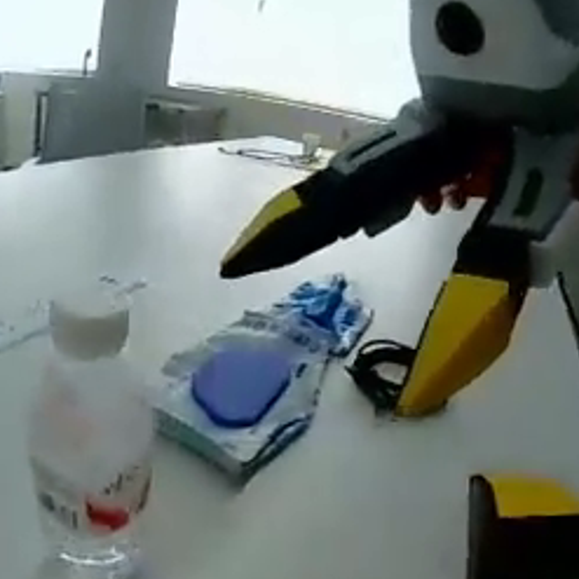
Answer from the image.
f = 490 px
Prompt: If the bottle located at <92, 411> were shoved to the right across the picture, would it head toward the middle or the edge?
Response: the middle

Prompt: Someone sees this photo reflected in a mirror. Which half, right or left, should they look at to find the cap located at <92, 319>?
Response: right

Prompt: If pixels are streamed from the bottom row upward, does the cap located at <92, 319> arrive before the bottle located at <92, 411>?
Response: no

